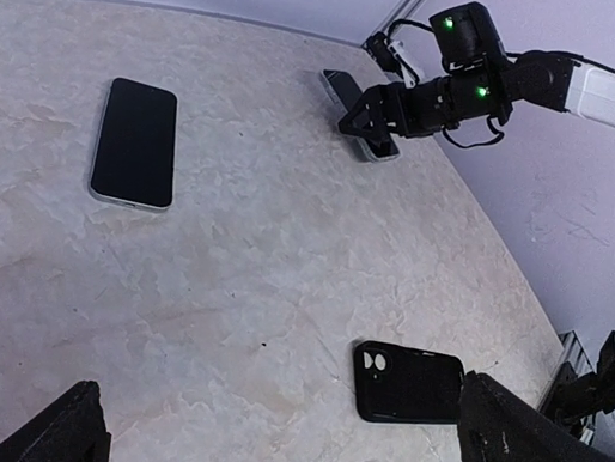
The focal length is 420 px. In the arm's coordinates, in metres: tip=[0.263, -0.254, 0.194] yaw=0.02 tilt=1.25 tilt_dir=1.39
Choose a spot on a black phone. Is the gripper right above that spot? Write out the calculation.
Black phone: pixel (403, 384)
Where the gripper would land: (124, 460)
Error right in the image ~ 0.244 m
Error up in the image ~ 0.084 m
Image right, in the arm's axes = (cos(yaw), sin(yaw)) = (cos(0.02), sin(0.02)) = (1.000, 0.020)
Image up, in the arm's axes = (-sin(yaw), cos(yaw)) = (-0.020, 1.000)
Move = error right * image right + error up * image up = 0.244 * (1.000, 0.020) + 0.084 * (-0.020, 1.000) = (0.242, 0.089) m
Goal = tip + move = (0.263, -0.254) + (0.242, 0.089) = (0.505, -0.165) m
Length of the move = sqrt(0.242**2 + 0.089**2) = 0.258 m
Lined up (within 0.02 m)? 0.258 >= 0.02, so no
